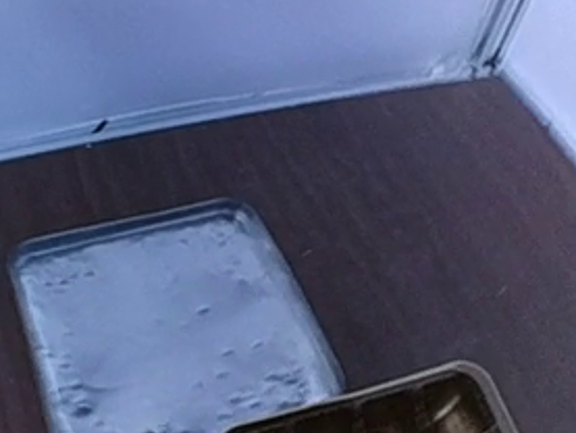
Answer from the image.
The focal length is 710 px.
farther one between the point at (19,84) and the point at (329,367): the point at (19,84)
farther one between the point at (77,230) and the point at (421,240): the point at (421,240)
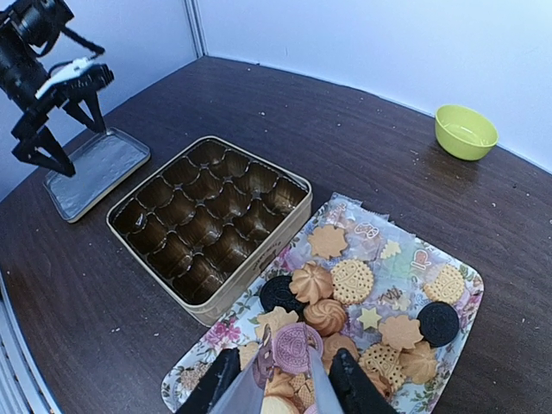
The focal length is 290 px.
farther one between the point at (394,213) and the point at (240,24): the point at (240,24)
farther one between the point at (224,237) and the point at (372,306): the point at (224,237)
